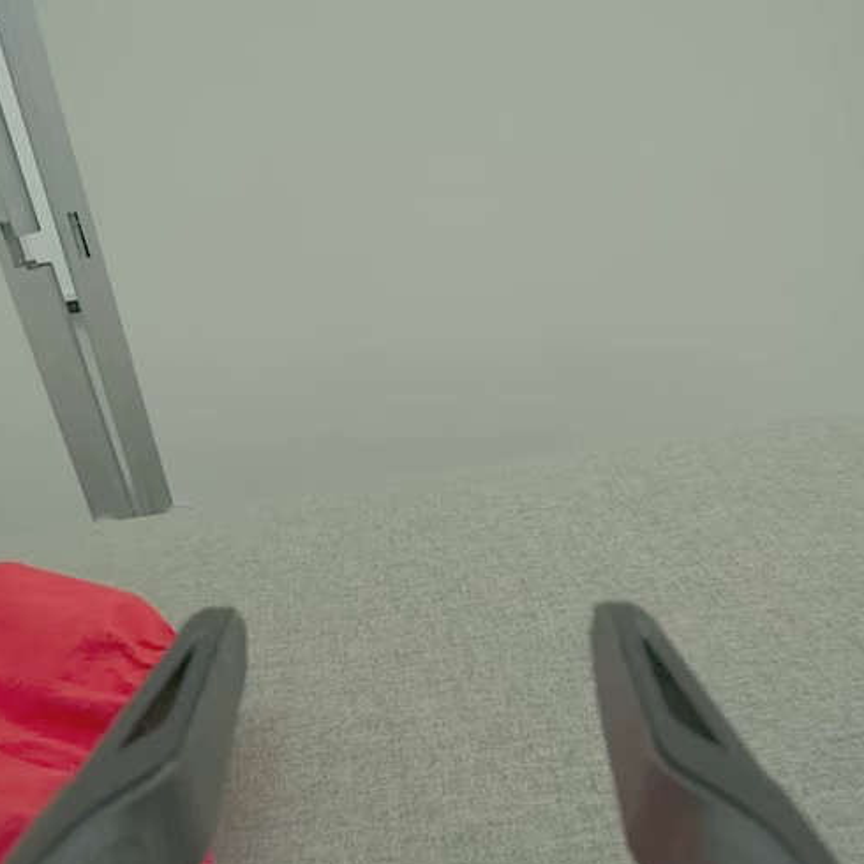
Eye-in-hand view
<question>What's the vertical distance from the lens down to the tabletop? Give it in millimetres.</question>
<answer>199 mm</answer>
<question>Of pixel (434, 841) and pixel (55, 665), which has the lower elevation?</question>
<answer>Pixel (434, 841)</answer>
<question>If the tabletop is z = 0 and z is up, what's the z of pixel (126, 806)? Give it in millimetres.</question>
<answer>144 mm</answer>
